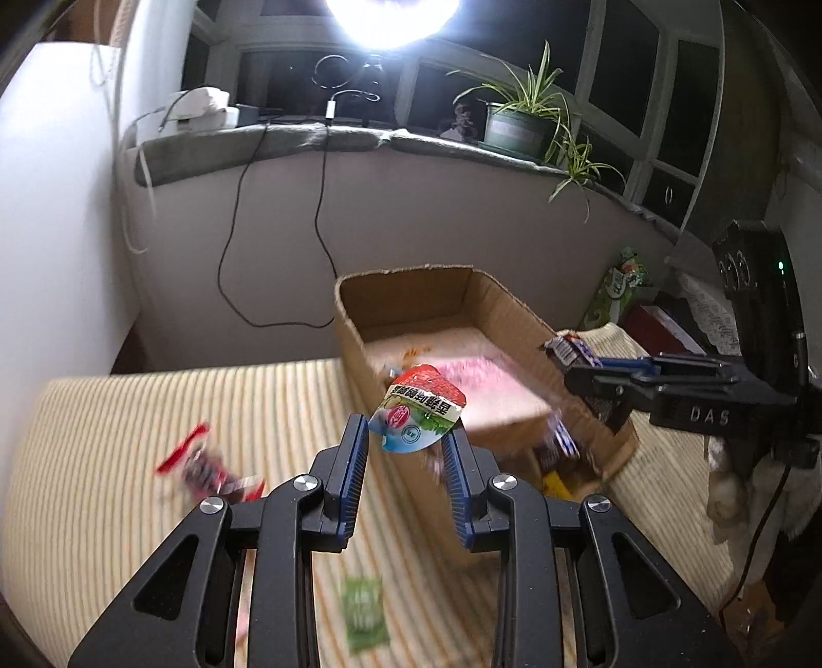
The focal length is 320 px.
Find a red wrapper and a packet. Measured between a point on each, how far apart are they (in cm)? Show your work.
Red wrapper: at (205, 465), depth: about 15.7 cm
Packet: at (416, 416), depth: about 11.5 cm
Difference across the image: about 13.7 cm
Depth difference = 15.7 - 11.5 = 4.2 cm
Distance = sqrt(difference across the image^2 + depth difference^2) = sqrt(13.7^2 + 4.2^2) = 14.3 cm
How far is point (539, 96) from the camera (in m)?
0.491
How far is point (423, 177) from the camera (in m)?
0.493
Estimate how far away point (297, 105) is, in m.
0.920
